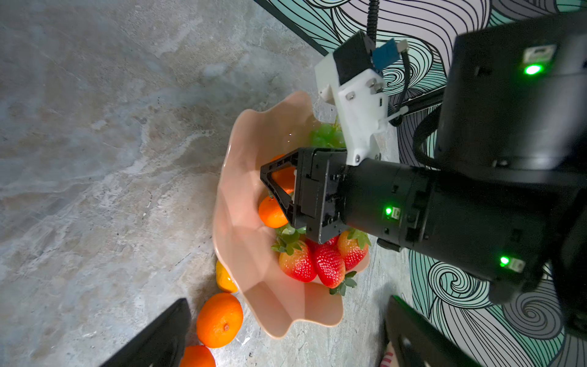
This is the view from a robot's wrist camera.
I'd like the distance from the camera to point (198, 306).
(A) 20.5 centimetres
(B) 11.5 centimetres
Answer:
(A) 20.5 centimetres
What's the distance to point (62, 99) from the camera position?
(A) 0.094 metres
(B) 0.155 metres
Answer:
(B) 0.155 metres
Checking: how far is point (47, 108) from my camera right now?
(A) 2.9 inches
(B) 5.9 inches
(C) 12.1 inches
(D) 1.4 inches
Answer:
(B) 5.9 inches
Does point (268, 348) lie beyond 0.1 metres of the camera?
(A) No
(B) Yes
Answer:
(B) Yes
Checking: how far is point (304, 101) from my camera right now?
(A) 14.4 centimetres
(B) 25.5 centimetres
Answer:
(B) 25.5 centimetres
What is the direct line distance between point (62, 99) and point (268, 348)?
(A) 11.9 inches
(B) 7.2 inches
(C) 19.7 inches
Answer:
(A) 11.9 inches
